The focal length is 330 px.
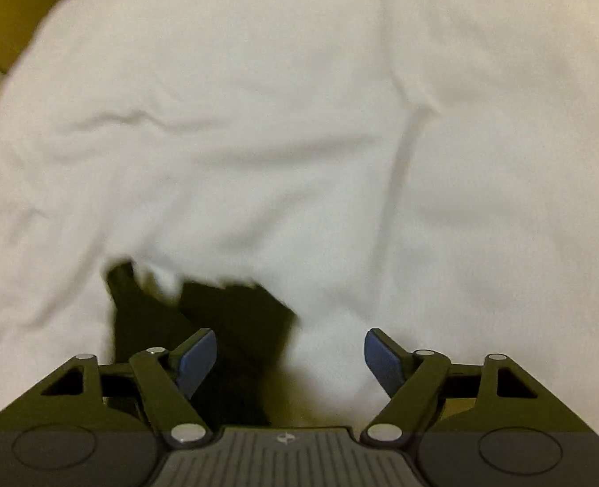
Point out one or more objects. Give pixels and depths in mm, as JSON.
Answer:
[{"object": "bedspread", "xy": [290, 137], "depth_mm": 237}, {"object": "black garment", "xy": [201, 315], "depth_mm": 234}]

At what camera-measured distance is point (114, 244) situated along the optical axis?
28.1cm

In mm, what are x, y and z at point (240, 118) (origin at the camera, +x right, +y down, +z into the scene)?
(-47, -102, 255)

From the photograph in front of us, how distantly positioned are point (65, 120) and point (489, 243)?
49.7 cm

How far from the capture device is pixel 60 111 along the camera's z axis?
36.6 centimetres

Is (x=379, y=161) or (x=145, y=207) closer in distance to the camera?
(x=379, y=161)

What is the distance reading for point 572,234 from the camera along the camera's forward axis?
12.4 centimetres

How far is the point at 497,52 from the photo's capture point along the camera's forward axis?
0.155m

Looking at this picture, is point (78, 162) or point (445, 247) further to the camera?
point (78, 162)

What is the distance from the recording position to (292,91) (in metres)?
0.245

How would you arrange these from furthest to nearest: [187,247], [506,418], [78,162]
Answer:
[78,162] → [187,247] → [506,418]

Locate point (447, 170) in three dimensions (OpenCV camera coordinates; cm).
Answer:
(8.1, -4.1, 16.8)

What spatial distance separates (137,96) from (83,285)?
0.210 meters

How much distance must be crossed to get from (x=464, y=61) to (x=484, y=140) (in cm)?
6.1

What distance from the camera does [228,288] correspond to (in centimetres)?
23.2

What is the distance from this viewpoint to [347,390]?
19.5cm

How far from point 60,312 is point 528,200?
16.55 inches

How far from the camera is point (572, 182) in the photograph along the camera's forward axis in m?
0.125
